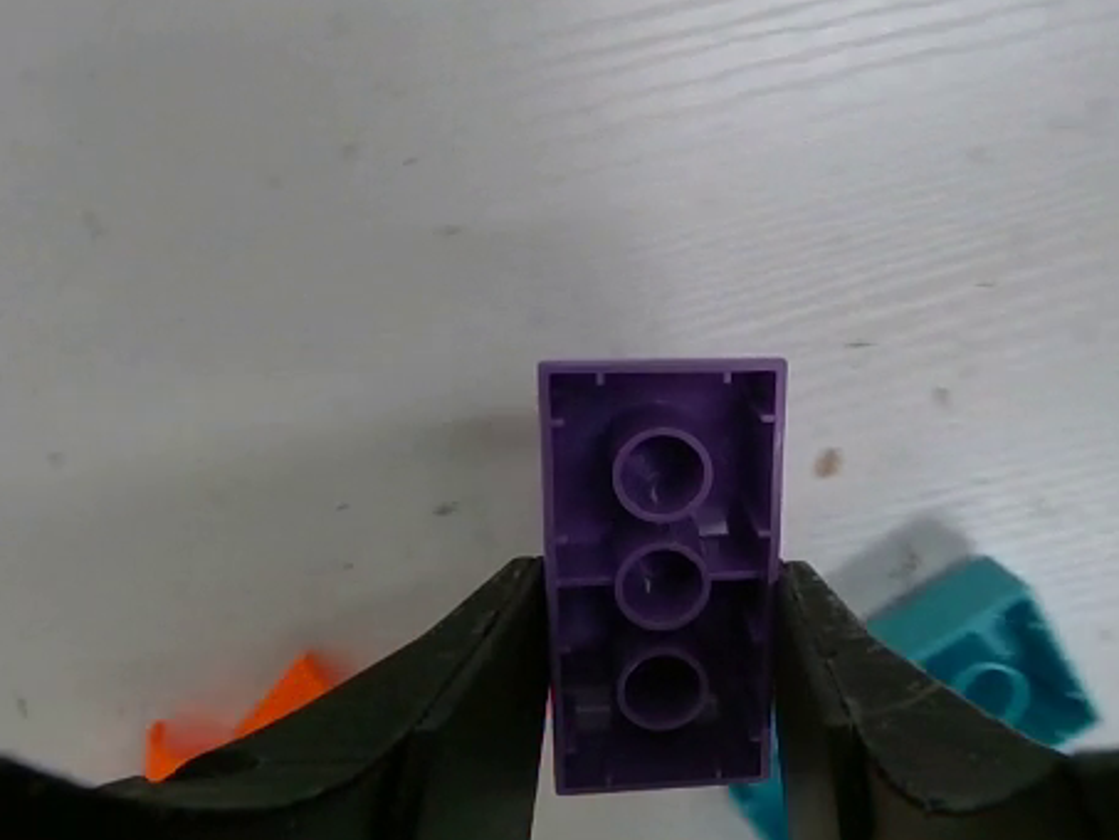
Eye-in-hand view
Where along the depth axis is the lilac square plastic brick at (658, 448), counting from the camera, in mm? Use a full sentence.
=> The distance between the lens and the lilac square plastic brick at (658, 448) is 132 mm.
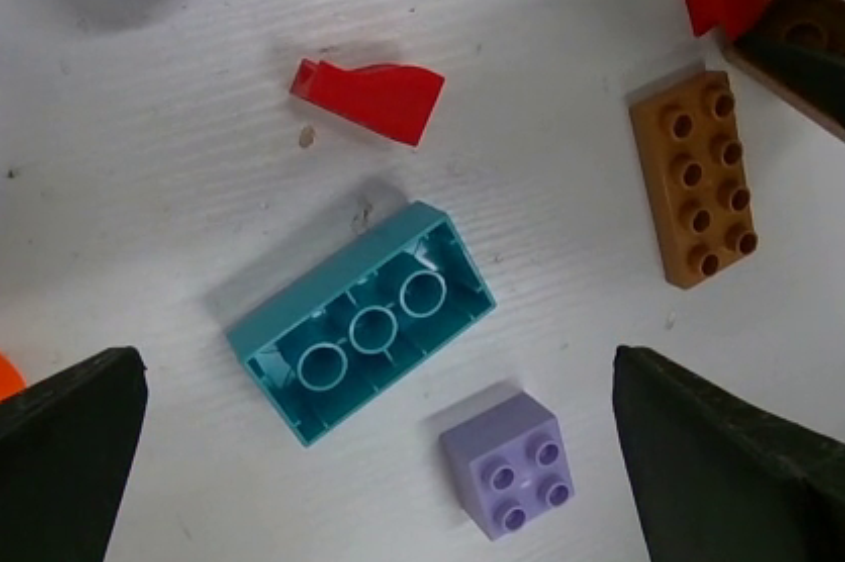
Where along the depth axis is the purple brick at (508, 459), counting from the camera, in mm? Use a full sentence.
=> The distance between the lens and the purple brick at (508, 459) is 236 mm.
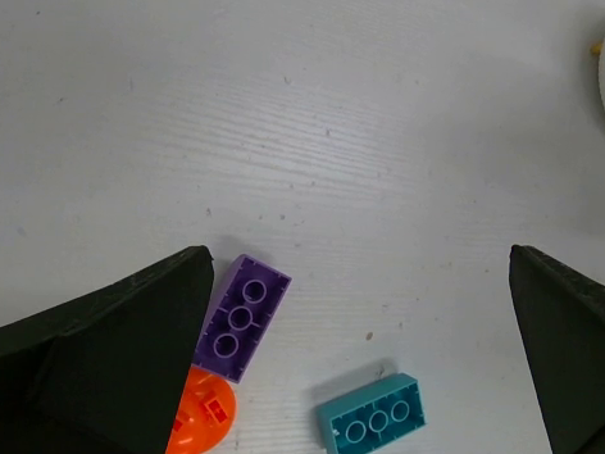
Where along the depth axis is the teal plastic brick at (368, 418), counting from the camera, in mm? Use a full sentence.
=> The distance between the lens and the teal plastic brick at (368, 418) is 307 mm.
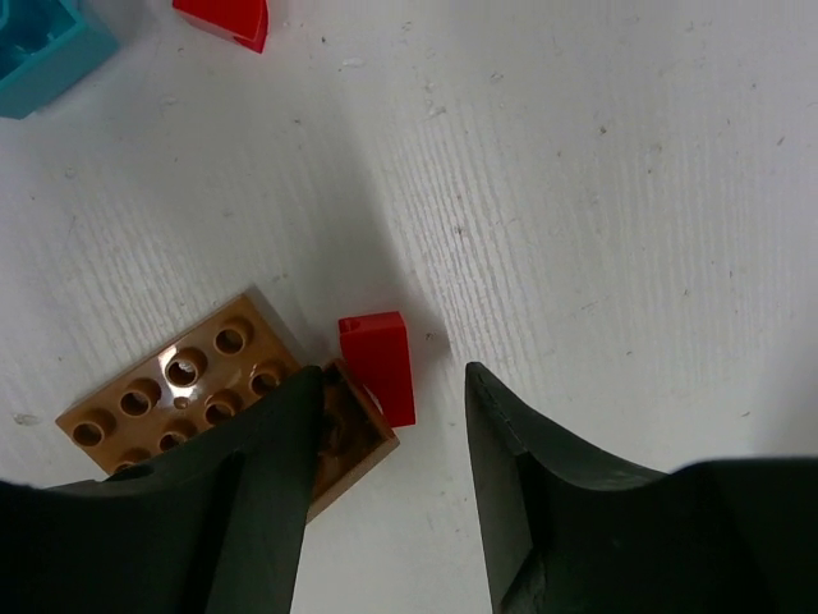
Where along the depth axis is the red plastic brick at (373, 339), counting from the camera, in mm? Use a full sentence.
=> The distance between the lens and the red plastic brick at (373, 339) is 144 mm.
